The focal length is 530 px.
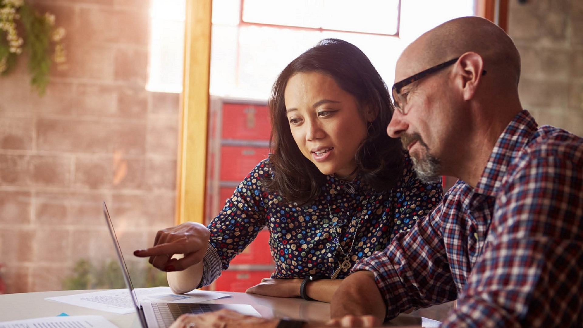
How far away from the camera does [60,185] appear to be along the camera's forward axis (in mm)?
3020

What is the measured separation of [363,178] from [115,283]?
2036 millimetres

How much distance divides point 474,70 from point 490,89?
2.0 inches

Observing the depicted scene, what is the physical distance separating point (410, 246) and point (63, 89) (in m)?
2.47

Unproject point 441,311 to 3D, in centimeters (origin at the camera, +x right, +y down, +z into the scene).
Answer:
(76, 75, 267)

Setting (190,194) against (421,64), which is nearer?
(421,64)

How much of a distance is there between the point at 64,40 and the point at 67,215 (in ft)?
3.31

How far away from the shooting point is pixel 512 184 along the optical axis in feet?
2.60

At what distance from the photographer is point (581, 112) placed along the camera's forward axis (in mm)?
3490

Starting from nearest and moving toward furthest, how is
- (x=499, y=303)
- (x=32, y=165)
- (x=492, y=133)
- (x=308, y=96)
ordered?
(x=499, y=303)
(x=492, y=133)
(x=308, y=96)
(x=32, y=165)

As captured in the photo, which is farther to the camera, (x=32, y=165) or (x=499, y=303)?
(x=32, y=165)

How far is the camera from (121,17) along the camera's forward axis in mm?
3066

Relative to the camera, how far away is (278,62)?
322cm

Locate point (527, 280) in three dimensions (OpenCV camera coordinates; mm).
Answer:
(296, 146, 659)

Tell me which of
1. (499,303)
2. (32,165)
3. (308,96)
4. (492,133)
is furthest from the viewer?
(32,165)

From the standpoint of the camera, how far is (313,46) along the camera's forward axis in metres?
1.67

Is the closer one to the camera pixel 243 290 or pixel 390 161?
pixel 390 161

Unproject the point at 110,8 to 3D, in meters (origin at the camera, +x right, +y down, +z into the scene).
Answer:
(-1.05, -0.90, 3.06)

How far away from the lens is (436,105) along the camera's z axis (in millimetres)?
1064

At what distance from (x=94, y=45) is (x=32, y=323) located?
233 cm

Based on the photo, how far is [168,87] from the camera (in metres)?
3.12

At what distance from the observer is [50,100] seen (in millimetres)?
3002

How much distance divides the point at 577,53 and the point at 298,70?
2.69 m
